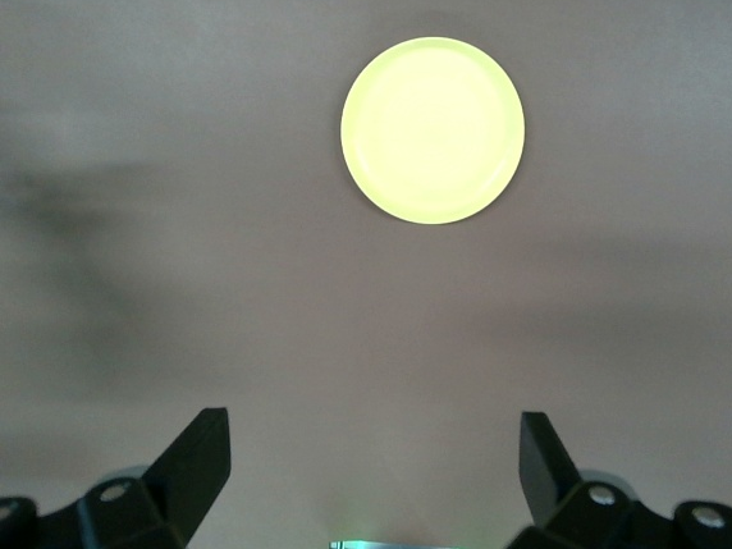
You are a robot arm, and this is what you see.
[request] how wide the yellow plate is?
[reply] 0.183 m
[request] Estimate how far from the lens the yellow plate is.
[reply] 0.504 m
